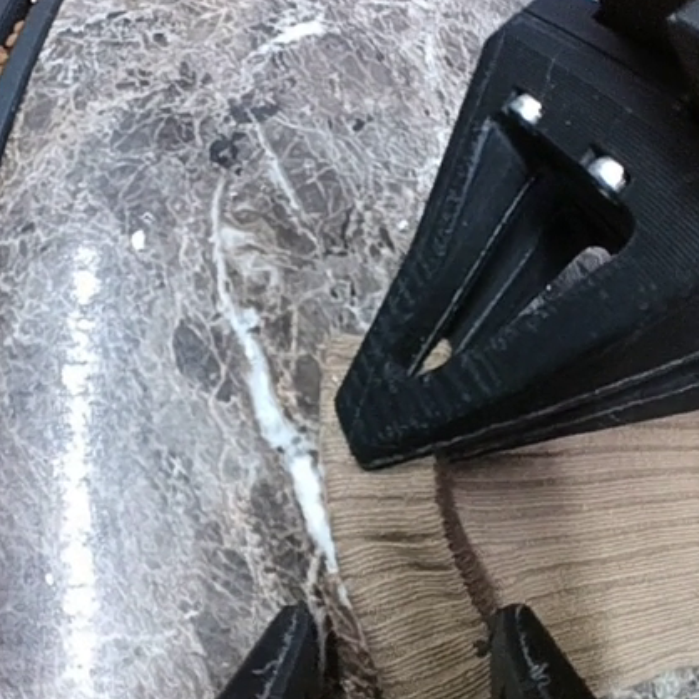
Input: Is the ribbed tan sock leftwards compared to the claw? Write 1 for yes and 0 for no.
Output: 0
Input: If we only count the gripper's forward direction, how far is the ribbed tan sock from the fingertips? Report lengths in centimeters.
Output: about 2.6 cm
